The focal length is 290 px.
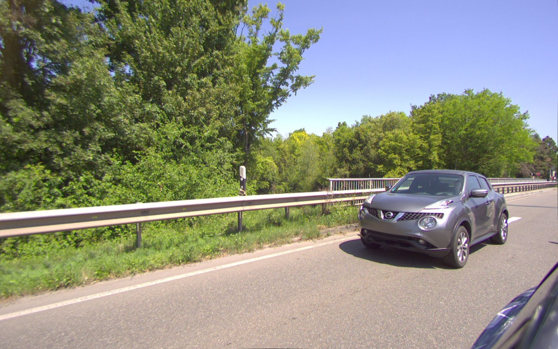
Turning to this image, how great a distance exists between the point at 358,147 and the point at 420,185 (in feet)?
139

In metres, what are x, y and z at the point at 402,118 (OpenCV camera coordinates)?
(19.57, -7.82, 44.47)

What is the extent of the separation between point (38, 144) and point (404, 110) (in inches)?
2360

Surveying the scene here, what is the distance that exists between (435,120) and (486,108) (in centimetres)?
631

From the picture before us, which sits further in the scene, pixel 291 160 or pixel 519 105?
pixel 291 160

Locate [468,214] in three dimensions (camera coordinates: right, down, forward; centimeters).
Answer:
(307, 66, 460)

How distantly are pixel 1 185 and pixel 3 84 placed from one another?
2.00m

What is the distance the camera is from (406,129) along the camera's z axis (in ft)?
138

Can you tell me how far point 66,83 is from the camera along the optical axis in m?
5.97

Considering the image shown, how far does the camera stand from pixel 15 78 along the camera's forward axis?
22.6ft

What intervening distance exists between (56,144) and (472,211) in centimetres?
801

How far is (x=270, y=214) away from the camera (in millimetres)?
6666

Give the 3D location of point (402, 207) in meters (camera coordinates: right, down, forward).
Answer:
(2.16, 0.59, 4.89)

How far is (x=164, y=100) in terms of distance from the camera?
8814 millimetres

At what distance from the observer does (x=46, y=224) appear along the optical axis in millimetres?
3806

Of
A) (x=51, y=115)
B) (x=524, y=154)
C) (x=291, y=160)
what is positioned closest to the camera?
(x=51, y=115)

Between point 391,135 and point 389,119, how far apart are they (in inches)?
176

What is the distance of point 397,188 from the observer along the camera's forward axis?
6172 millimetres

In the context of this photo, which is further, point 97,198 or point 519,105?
point 519,105

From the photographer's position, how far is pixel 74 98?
634 cm

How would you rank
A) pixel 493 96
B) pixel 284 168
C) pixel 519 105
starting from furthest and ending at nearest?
pixel 284 168
pixel 493 96
pixel 519 105

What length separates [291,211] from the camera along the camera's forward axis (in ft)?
26.3

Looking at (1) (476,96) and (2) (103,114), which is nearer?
(2) (103,114)
